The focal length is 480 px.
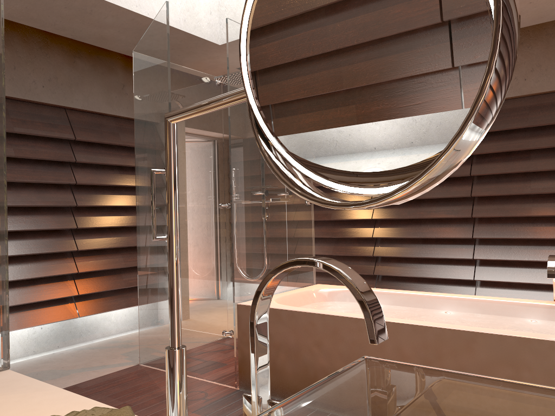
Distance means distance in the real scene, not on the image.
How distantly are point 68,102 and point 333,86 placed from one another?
4334mm

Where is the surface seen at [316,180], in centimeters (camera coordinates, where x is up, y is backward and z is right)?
(2, -33, 3)

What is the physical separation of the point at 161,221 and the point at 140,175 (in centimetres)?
59

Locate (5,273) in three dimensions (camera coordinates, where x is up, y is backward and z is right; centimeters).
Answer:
(-18, -132, -75)

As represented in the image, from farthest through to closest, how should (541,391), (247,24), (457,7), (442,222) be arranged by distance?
(442,222) > (541,391) > (247,24) > (457,7)

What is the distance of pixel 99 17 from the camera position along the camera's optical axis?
351cm

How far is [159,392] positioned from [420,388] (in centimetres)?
248

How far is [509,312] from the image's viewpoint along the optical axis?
8.78 ft

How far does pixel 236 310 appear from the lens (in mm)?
2846

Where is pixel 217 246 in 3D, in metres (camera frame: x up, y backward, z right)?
(-0.32, -4.00, -0.50)

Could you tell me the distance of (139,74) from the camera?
10.5ft

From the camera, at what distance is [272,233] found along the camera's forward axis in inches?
124

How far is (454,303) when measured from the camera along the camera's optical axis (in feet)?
9.40

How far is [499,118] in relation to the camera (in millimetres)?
4255

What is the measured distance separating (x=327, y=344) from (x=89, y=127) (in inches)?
119

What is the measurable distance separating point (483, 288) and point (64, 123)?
156 inches

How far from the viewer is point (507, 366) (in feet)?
6.42

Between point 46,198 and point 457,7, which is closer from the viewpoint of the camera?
point 457,7

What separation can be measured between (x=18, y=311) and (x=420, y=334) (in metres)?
3.10

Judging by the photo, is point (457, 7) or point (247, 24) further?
point (247, 24)

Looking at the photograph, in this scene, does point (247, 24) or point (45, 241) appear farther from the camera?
point (45, 241)

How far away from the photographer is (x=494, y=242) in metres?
4.30

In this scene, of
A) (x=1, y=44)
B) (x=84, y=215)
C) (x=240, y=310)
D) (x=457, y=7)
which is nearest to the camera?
(x=457, y=7)
